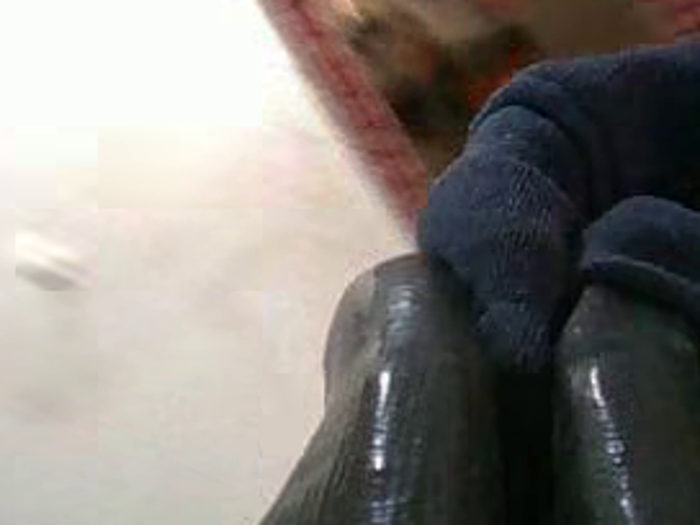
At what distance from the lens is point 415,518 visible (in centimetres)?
6.2

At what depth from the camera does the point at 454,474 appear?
6.5cm

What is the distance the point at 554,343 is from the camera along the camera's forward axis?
81mm

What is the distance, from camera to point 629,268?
0.277 feet

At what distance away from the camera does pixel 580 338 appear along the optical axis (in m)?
0.076

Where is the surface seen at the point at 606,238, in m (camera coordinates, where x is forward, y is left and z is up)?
(0.087, -0.022, 0.002)

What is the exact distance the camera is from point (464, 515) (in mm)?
64

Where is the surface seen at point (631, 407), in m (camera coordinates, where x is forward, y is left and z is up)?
(0.069, -0.019, -0.010)

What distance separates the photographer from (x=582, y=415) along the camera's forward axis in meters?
0.071

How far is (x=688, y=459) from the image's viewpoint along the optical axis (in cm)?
6.6

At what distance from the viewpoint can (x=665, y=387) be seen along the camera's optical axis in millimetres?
71
